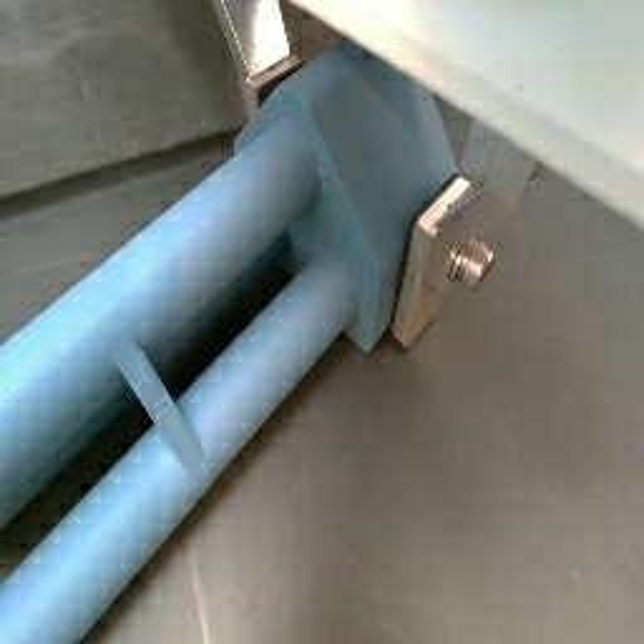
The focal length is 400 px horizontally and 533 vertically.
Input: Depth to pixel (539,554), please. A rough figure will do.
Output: approximately 11 centimeters
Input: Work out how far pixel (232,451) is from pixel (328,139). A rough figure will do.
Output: approximately 7 centimeters
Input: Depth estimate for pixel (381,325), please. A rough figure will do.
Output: approximately 13 centimeters
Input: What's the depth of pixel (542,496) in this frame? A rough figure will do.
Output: approximately 11 centimeters
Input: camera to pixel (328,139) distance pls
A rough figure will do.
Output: approximately 11 centimeters
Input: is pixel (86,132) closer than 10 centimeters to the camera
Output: no
